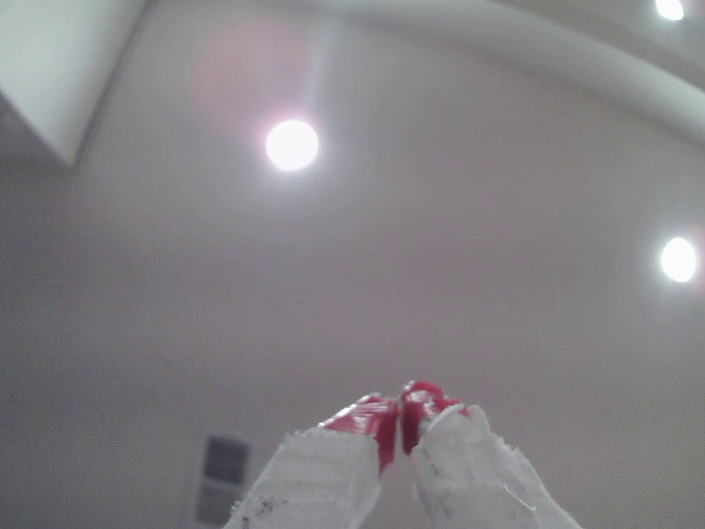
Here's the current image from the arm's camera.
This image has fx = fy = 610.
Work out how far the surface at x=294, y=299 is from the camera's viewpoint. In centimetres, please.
133 cm
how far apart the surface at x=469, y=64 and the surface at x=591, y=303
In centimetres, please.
67 cm
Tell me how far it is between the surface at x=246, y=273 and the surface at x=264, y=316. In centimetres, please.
10 cm
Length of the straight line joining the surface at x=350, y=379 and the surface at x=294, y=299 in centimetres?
22 cm
